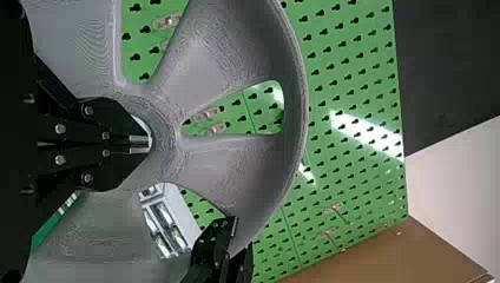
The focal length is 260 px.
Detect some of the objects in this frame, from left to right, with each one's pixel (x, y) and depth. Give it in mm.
1. silver metal part: [170, 21]; 610 mm
2. silver metal part: [172, 226]; 620 mm
3. silver metal part: [212, 112]; 709 mm
4. silver metal part: [221, 127]; 729 mm
5. green pegboard: [348, 188]; 912 mm

